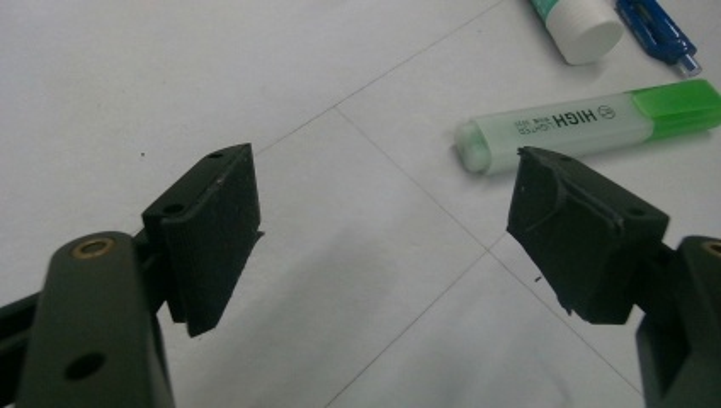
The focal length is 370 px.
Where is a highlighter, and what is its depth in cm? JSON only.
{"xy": [587, 126], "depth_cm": 15.2}
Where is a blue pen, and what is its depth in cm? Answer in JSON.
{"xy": [664, 41], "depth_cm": 18.7}
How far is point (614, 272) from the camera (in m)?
0.075
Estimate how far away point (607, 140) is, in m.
0.153
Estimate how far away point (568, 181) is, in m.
0.085
